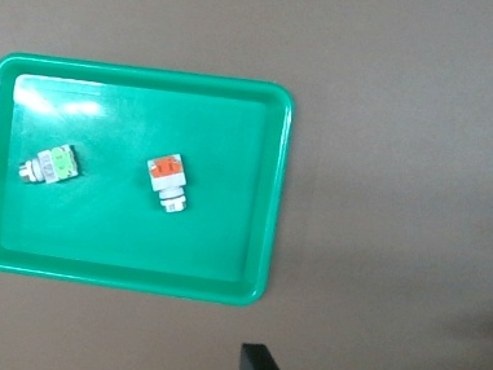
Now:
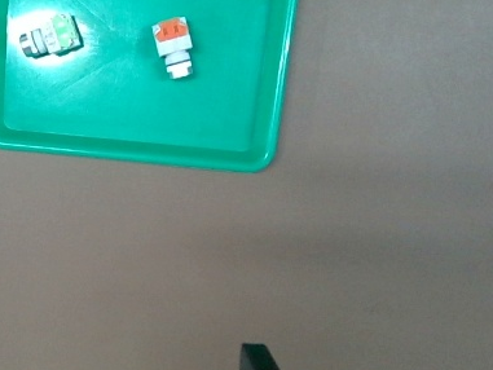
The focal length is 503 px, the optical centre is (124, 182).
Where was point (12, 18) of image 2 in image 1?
[13, 146]
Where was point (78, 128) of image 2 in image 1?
[72, 252]
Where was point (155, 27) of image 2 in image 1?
[151, 163]
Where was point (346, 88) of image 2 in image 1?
[336, 226]
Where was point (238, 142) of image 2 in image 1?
[230, 274]
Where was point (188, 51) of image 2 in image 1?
[182, 187]
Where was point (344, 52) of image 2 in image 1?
[335, 191]
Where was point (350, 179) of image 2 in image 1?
[340, 314]
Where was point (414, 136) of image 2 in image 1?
[405, 275]
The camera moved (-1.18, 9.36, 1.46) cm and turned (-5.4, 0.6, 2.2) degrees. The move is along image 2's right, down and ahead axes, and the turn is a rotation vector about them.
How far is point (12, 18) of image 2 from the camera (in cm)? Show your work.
Same point in image 1: (13, 146)
Lens distortion: small
Corrected for the turn = (13, 146) rotated by (5.4, -0.6, -2.2) degrees = (4, 102)
Shift in y = 102 - 18 = 84 px
Pixels from centre = 102 - 182 = -80 px
Depth = (focal length * move down - pixels from centre * move ahead) / shift = (503 * 9.36 - (-80) * 1.46) / 84 = (4708.08 - (-116.8)) / 84 = 4824.88 / 84 = 57.4 cm
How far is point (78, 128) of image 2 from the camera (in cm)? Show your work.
Same point in image 1: (72, 252)
Lens distortion: small
Corrected for the turn = (72, 252) rotated by (5.4, -0.6, -2.2) degrees = (69, 206)
Shift in y = 206 - 128 = 78 px
Pixels from centre = 206 - 182 = 24 px
Depth = (focal length * move down - pixels from centre * move ahead) / shift = (503 * 9.36 - 24 * 1.46) / 78 = (4708.08 - 35.04) / 78 = 4673.04 / 78 = 59.9 cm
